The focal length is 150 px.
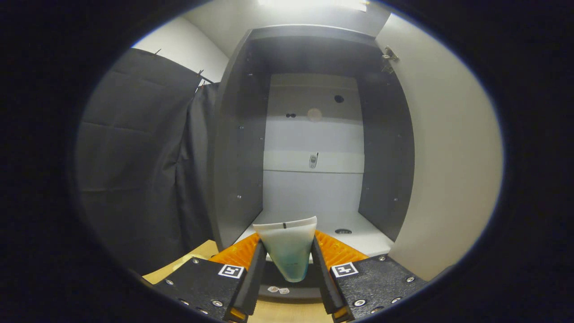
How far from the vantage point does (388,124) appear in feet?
0.967

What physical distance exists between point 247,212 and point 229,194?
0.348ft

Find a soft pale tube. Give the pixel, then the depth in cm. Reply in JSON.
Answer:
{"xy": [287, 249], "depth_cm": 11.2}

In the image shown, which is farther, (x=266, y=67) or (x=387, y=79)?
(x=266, y=67)

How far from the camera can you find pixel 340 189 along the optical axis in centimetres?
44.3

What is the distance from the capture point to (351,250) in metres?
0.091

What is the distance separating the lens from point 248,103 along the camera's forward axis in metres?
0.308

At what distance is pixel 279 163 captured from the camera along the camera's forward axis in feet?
1.494

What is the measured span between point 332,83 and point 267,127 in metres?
0.310

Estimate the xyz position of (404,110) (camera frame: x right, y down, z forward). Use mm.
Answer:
(242, -141, 221)

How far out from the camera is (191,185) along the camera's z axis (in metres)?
0.714

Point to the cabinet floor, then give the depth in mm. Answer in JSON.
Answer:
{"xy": [358, 235], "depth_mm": 284}

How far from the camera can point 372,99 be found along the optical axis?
352 millimetres

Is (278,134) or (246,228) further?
(278,134)

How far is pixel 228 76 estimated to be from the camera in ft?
0.658

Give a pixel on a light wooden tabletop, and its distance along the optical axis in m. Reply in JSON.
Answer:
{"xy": [207, 248], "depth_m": 0.541}

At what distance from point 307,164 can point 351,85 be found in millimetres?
385

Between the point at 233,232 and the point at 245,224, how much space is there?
6.4cm

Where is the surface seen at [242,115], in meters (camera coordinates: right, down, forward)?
(-0.106, -0.130, 0.291)

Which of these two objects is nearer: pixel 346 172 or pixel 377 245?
pixel 377 245
